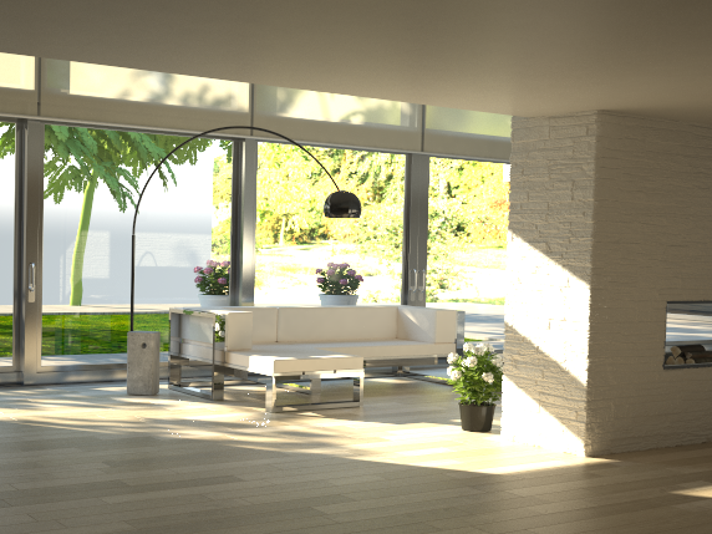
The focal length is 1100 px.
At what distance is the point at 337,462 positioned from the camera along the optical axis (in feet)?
19.3

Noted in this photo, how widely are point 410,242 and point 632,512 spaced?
5885mm

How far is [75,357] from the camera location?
8827mm

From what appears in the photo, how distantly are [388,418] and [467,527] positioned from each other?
2.91 m

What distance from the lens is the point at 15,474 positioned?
531 centimetres

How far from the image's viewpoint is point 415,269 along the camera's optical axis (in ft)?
34.8

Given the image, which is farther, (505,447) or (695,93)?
(505,447)

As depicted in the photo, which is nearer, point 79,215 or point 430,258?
point 79,215

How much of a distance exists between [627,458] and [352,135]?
4.80 meters

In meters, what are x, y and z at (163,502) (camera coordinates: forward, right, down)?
(4.83, -0.85, 1.04)

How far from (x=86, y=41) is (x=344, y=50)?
1051 millimetres

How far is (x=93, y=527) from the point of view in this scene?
437 cm

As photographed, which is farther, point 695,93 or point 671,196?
point 671,196

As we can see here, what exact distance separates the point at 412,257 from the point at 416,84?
527 cm

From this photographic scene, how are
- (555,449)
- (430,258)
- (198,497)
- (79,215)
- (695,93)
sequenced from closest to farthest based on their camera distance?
1. (198,497)
2. (695,93)
3. (555,449)
4. (79,215)
5. (430,258)

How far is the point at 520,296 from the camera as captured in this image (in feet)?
21.9

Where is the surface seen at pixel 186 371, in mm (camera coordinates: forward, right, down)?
(9355, -1448, 891)

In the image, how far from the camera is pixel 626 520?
4.75m

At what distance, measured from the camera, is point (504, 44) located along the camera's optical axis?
4.35 metres

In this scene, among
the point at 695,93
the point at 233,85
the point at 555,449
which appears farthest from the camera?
the point at 233,85

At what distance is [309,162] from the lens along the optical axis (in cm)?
996

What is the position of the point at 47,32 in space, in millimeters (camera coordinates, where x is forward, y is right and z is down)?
(4340, -1209, -918)

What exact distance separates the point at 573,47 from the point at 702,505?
87.0 inches
